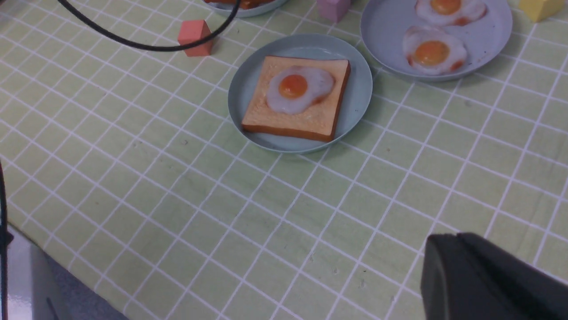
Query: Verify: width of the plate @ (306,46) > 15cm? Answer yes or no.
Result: Yes
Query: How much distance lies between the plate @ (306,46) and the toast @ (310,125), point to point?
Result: The real-world distance between the plate @ (306,46) and the toast @ (310,125) is approximately 14.0cm.
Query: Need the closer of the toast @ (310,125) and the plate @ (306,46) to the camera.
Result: Measured from the camera, the closer of the toast @ (310,125) and the plate @ (306,46) is the toast.
